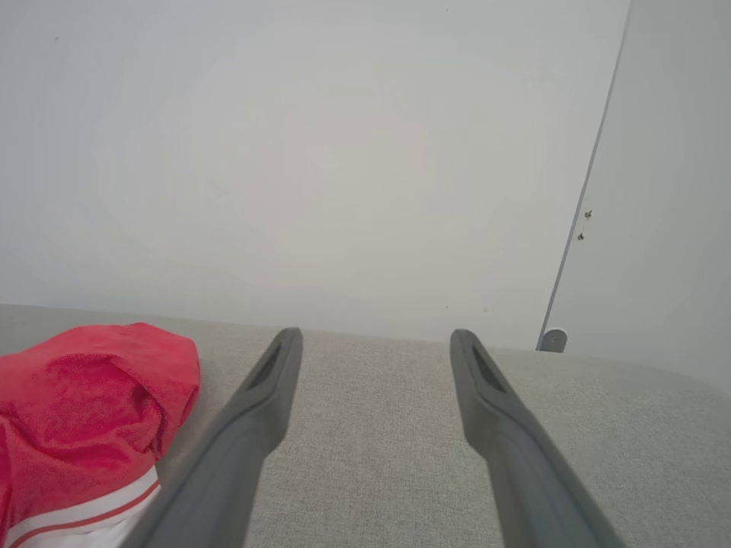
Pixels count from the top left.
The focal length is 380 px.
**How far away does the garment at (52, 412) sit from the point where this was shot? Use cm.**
20.8 centimeters

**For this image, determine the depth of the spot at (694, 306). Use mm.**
600 millimeters

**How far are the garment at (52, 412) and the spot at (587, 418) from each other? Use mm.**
405 millimeters

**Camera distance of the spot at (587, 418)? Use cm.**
34.0 centimeters

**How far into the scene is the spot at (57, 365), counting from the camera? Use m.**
0.223 meters

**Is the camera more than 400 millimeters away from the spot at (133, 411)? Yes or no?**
No

